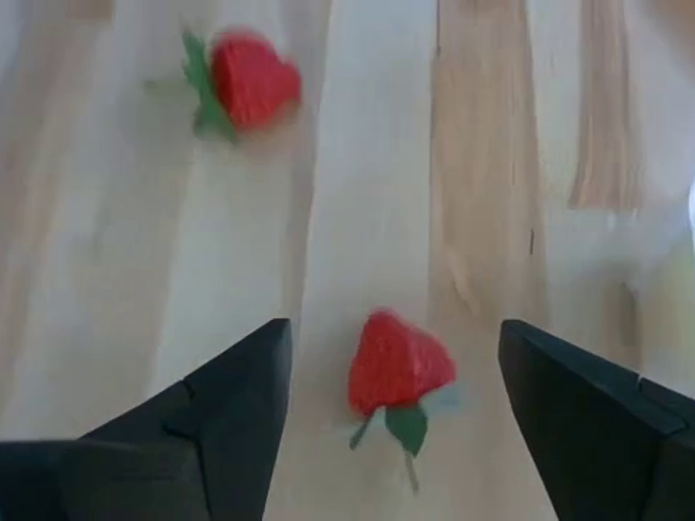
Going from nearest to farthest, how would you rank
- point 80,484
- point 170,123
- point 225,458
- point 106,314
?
1. point 80,484
2. point 225,458
3. point 106,314
4. point 170,123

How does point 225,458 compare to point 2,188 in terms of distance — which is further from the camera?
point 2,188

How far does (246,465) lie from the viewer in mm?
75

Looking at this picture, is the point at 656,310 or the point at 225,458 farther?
the point at 656,310

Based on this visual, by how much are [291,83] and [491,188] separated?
9.2cm

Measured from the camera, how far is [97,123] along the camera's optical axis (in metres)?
0.19

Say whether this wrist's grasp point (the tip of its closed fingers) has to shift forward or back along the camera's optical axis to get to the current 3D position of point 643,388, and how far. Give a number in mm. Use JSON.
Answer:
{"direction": "back", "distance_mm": 38}

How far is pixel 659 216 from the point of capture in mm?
185

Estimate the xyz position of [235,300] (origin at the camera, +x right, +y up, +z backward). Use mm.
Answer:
(-40, -14, -169)

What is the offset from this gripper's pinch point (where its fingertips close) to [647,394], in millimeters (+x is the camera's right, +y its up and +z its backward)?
(30, -1, 40)

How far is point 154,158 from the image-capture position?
18.7 cm

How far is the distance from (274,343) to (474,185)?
4.93 inches

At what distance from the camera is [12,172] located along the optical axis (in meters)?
0.18

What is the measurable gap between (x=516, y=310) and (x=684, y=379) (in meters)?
0.07

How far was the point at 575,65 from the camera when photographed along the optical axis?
209mm

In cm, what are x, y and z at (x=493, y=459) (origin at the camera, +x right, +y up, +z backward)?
(4.8, -6.6, -15.4)

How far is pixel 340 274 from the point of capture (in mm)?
174

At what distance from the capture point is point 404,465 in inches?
6.00

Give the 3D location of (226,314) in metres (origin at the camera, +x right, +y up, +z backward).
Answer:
(-0.042, -0.019, -0.167)

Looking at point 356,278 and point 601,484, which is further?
point 356,278

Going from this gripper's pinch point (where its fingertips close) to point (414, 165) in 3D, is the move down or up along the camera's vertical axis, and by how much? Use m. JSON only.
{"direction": "up", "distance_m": 0.057}

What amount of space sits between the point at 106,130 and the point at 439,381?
160 millimetres

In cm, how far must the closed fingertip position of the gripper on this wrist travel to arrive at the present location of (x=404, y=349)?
3.1

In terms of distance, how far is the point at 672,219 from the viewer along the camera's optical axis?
18.5 cm

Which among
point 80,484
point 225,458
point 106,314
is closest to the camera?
point 80,484

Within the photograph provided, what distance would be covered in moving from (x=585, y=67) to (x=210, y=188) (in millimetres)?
173
